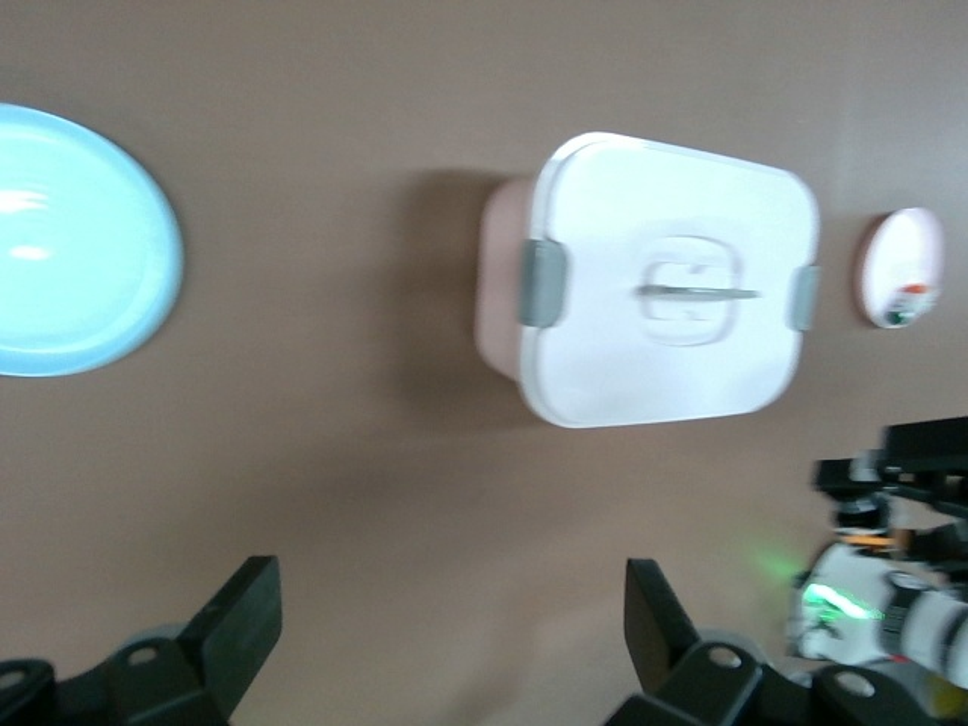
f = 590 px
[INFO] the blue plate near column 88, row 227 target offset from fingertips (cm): 28.6 left, 14.3 up, 27.8 forward
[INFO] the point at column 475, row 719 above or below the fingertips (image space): below
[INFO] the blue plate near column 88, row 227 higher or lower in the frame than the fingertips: higher
